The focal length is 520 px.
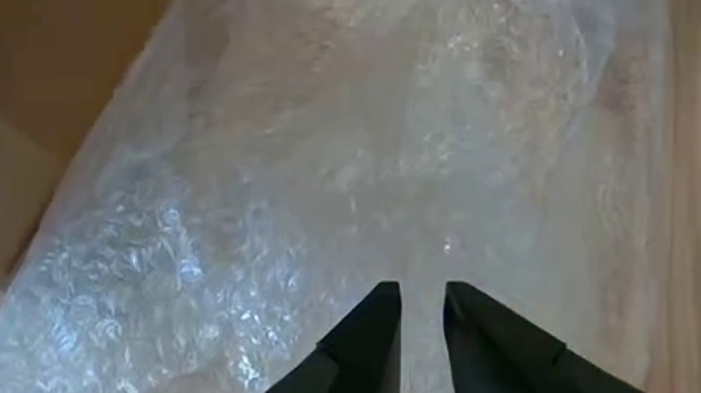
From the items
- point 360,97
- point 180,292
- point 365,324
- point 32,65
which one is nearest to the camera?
point 365,324

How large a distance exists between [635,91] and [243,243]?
244 mm

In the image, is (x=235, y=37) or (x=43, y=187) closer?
(x=43, y=187)

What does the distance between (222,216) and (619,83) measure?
0.799 ft

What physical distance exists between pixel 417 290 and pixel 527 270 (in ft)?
0.19

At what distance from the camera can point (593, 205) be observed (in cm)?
26.8

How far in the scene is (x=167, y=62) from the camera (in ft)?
0.91

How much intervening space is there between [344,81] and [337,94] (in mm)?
10

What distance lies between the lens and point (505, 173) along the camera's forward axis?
0.905 ft

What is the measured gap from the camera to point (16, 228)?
0.18 metres

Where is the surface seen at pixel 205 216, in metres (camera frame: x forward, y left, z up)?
(0.263, 0.073, -0.010)

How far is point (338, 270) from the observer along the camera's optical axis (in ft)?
0.83

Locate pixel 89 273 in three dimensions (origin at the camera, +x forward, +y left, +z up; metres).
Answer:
(0.240, 0.119, -0.035)

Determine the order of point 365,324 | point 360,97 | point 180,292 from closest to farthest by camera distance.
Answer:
1. point 365,324
2. point 180,292
3. point 360,97

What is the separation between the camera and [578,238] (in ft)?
0.85

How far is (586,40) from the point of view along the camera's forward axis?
0.32 meters

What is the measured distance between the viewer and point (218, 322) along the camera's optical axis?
0.787ft

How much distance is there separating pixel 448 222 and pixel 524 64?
11.7 cm

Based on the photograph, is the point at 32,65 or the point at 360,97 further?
the point at 360,97

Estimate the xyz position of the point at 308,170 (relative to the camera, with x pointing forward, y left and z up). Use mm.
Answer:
(275, 22, 14)

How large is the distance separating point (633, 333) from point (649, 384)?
0.078 feet

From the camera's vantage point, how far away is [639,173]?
0.909 feet

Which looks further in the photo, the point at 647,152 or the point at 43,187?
the point at 647,152
